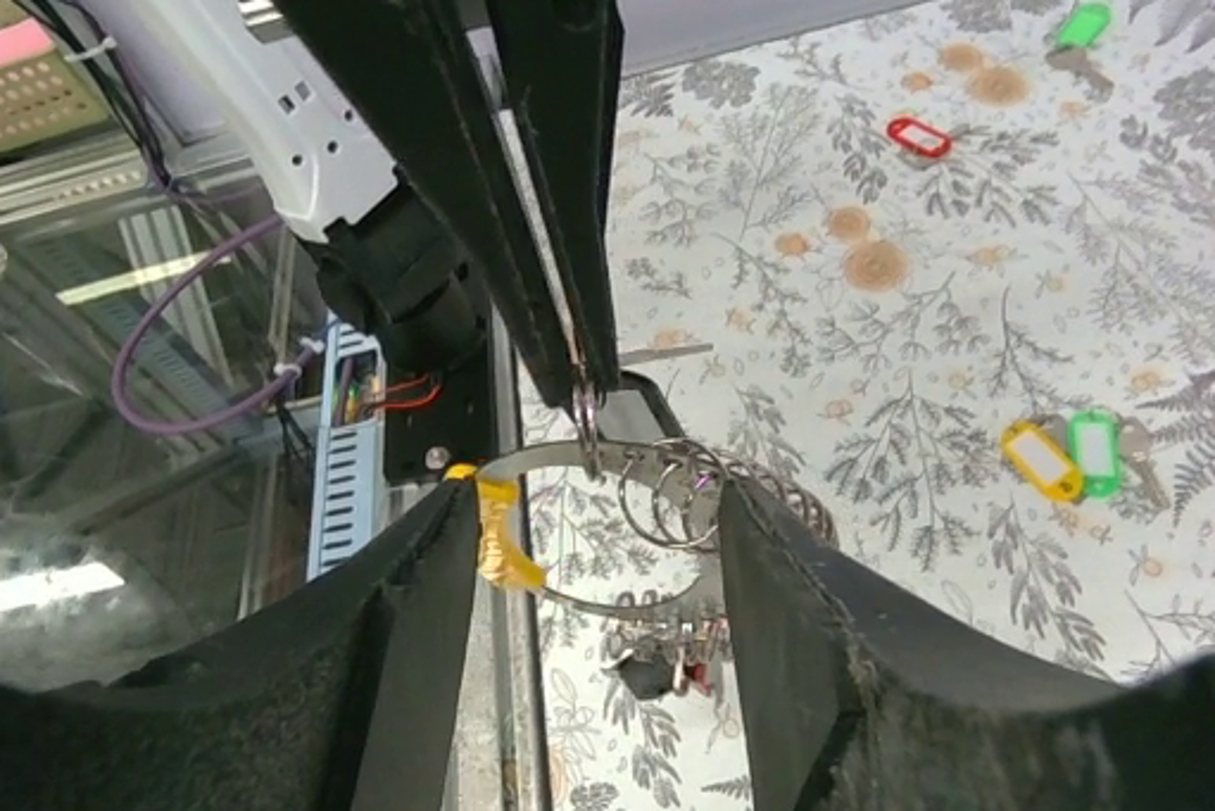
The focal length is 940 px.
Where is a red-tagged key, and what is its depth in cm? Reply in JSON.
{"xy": [926, 141], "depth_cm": 62.7}
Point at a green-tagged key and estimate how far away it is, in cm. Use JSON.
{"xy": [1090, 431], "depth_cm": 48.2}
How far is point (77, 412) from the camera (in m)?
0.664
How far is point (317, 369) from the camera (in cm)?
63.4
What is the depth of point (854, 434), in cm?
51.7
